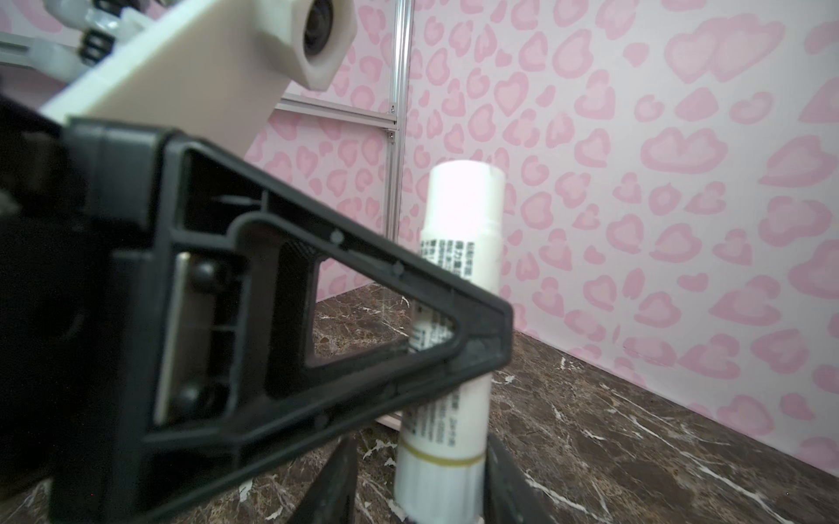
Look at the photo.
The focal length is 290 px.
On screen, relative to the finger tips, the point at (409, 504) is lower.
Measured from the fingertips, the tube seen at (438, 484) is 0.02 meters away.
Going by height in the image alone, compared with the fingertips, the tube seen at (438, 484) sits lower.
